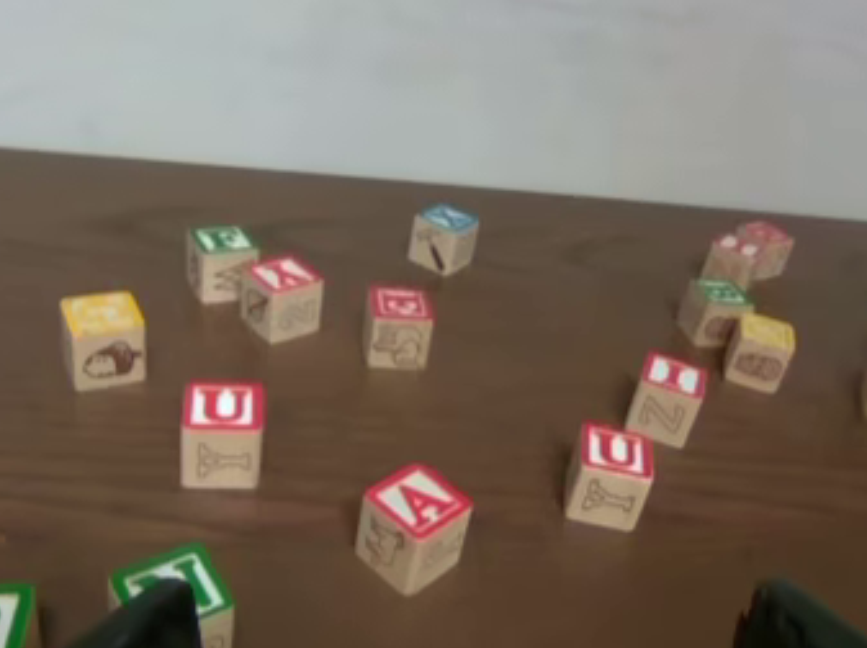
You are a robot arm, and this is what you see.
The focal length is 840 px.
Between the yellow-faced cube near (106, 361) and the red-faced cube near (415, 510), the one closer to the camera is the red-faced cube.
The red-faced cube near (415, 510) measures 4.2 centimeters across.
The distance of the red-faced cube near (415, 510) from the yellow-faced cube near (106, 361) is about 16.1 centimeters.
